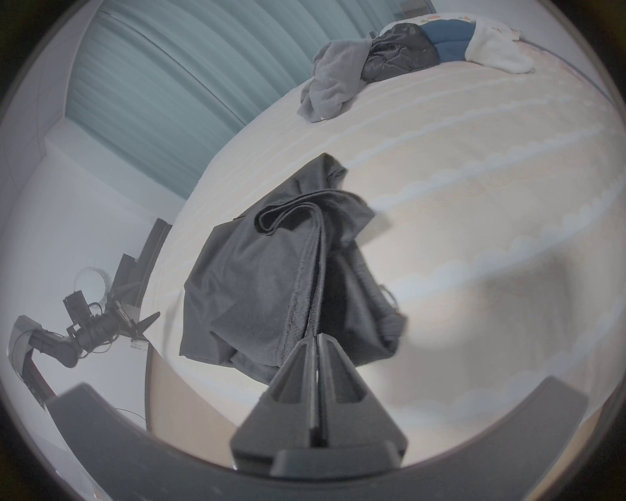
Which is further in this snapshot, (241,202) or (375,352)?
(241,202)

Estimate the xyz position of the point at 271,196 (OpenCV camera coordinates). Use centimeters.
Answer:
(-5.1, -6.7, 20.2)

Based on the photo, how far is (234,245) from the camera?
0.618 ft

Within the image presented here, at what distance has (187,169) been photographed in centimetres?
166.6

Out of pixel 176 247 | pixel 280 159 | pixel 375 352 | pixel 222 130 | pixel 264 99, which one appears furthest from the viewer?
pixel 222 130

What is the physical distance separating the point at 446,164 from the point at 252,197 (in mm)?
288

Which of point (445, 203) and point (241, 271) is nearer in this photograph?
point (445, 203)

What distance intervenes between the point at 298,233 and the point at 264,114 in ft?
3.655

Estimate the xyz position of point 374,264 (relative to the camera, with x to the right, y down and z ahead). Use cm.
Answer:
(4.5, 1.0, 11.8)

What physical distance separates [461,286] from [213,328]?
0.204 meters

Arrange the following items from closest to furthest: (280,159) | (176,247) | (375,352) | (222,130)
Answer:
(375,352)
(280,159)
(176,247)
(222,130)

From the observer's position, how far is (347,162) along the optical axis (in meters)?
0.184

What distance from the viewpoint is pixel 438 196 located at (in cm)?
10.9

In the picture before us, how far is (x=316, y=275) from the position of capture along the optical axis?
0.112 m

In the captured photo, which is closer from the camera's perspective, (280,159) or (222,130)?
(280,159)

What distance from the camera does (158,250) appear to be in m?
1.717

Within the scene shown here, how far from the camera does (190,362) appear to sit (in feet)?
0.634

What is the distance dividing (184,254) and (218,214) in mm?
195

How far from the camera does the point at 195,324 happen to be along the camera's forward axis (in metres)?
0.186

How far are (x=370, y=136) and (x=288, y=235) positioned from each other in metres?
0.166

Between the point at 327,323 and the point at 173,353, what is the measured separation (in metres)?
0.357

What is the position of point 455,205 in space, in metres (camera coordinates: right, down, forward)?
(0.104, -0.033, 0.098)

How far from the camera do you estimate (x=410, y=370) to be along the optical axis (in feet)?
0.248
